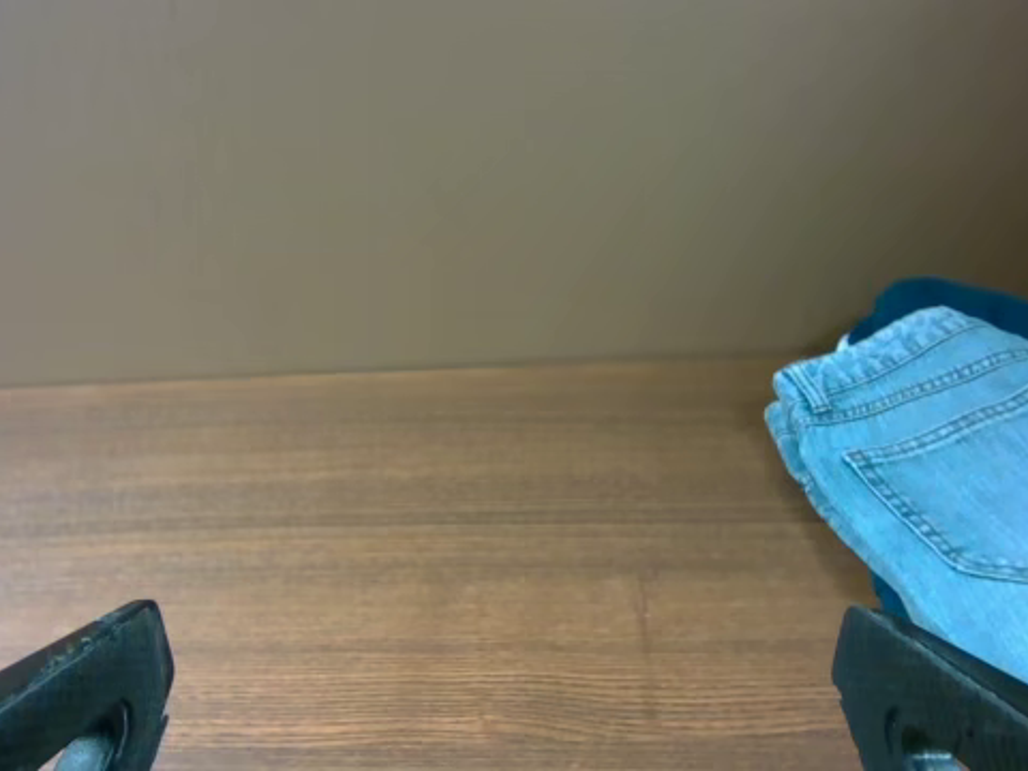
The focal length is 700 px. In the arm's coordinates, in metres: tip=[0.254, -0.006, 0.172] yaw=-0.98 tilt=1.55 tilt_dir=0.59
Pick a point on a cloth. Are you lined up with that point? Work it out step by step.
Cloth: at (1003, 472)
Spot straight below the gripper: below the image
Gap right in the image ≈ 0.262 m
Gap up in the image ≈ 0.256 m
Image right, in the arm's axes = (cos(yaw), sin(yaw)) = (cos(-0.98), sin(-0.98)) = (0.557, -0.830)
Image up, in the arm's axes = (-sin(yaw), cos(yaw)) = (0.830, 0.557)
Move = gap right · image right + gap up · image up = 0.262 · (0.557, -0.830) + 0.256 · (0.830, 0.557) = (0.358, -0.075) m
Target = tip + move = (0.254, -0.006) + (0.358, -0.075) = (0.612, -0.081) m
Distance to move = √(0.358² + (-0.075)²) = 0.366 m
Lined up (within 0.02 m)? 0.366 ≥ 0.02, so no
